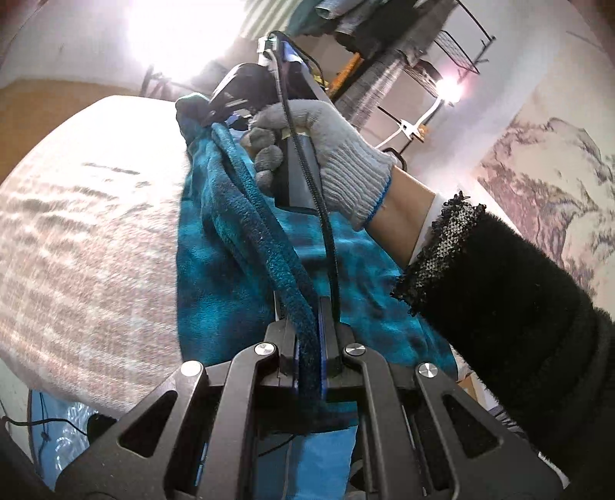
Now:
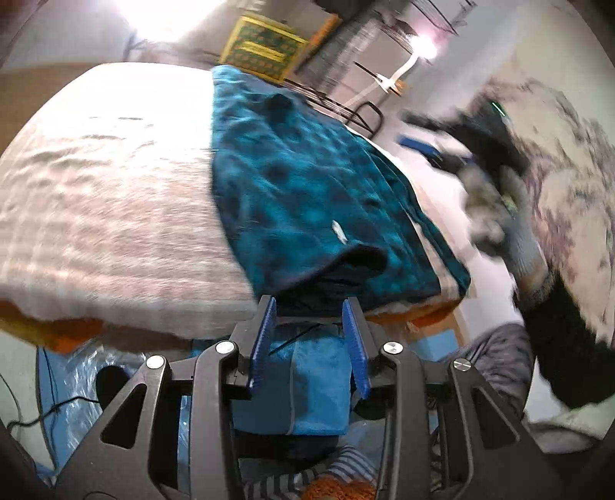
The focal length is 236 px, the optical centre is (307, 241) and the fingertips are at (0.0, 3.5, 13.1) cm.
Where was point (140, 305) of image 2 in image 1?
[119, 409]
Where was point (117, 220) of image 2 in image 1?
[97, 306]
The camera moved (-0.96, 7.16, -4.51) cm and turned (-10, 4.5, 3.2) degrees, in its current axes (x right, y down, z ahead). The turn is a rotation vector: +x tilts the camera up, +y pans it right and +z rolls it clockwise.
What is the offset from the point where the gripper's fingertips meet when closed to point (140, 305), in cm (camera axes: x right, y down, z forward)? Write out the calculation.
Match in image 1: (119, 409)
Lens distortion: too large to triangulate
Depth ≈ 16.7 cm
Right of the camera ≈ -15.0 cm
Down from the camera ≈ 5.8 cm
Offset = (right, down, depth) - fingertips = (-15.0, 5.8, 16.7) - (0.0, 3.5, 13.1) = (-15.0, 2.3, 3.6) cm
If I closed now, would that point be between the fingertips? no
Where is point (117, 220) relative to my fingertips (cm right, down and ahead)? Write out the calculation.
Match in image 1: (97, 306)
Lens distortion: too large to triangulate
Depth ≈ 19.0 cm
Right of the camera ≈ -20.2 cm
Down from the camera ≈ -2.3 cm
Offset = (right, down, depth) - fingertips = (-20.2, -2.3, 19.0) - (0.0, 3.5, 13.1) = (-20.2, -5.8, 5.9) cm
If I closed now, would that point be between the fingertips? no
